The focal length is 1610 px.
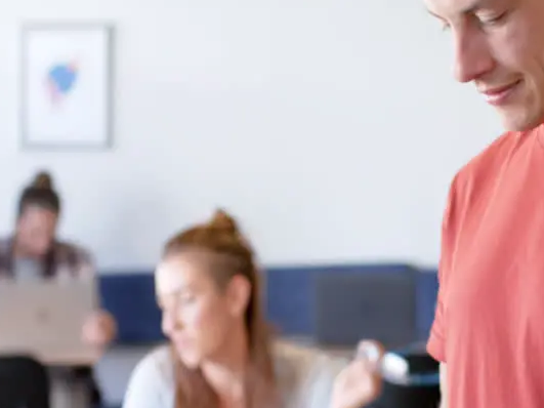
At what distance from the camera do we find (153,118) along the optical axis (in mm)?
7790

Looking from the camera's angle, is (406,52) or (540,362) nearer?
(540,362)

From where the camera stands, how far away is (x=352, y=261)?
7.75 metres

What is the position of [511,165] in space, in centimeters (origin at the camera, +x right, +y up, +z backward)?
(26, 4, -177)

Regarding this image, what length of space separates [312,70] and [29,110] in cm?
138

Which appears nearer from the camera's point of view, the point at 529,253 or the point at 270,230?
the point at 529,253

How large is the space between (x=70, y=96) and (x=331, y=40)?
129 cm

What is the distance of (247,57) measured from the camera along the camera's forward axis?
774 centimetres

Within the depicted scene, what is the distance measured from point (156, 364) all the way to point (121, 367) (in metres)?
3.94

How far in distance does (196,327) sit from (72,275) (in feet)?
12.4

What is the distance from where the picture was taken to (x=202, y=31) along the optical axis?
306 inches

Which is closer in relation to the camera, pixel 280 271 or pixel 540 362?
pixel 540 362

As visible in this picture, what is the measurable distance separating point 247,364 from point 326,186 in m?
4.08

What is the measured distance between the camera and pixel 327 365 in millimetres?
3764

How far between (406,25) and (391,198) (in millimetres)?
829

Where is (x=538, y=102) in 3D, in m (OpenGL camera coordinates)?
(0.26, 0.10, -1.57)

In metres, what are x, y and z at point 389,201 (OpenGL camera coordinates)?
(0.57, 0.01, -7.72)

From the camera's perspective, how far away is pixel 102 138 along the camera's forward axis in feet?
25.6

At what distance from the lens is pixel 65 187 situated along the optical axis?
7.79 metres

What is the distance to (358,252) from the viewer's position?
25.4ft

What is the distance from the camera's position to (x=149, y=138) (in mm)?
7796
